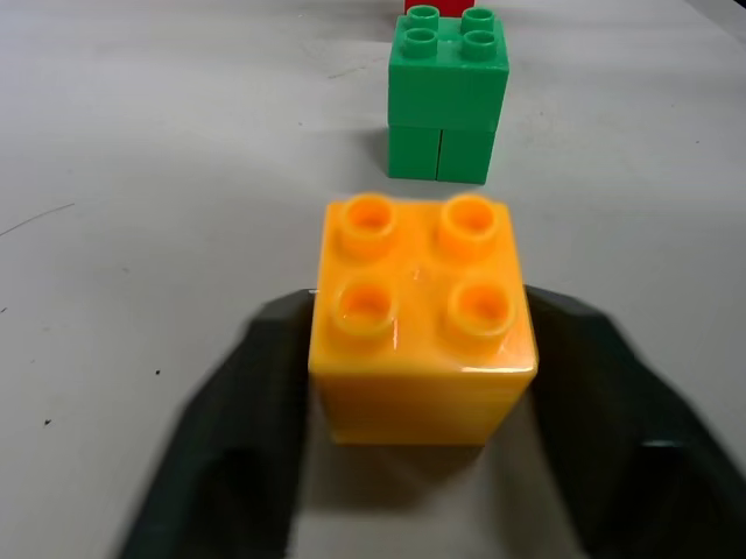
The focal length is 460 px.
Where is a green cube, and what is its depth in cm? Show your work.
Position in the image: (448, 99)
Edges: (389, 66), (508, 71)
Size in pixels = √((508 - 389)² + (71 - 66)²) = 119 px
Physical size ≈ 3.0 cm
Depth = focal length × physical size / size in pixels = 460 × 3.0 / 119 = 11.6 cm
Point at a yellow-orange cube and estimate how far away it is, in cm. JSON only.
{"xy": [421, 338], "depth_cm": 7.1}
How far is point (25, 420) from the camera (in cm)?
9.1
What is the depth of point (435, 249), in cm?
8.2
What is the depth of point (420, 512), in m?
0.080
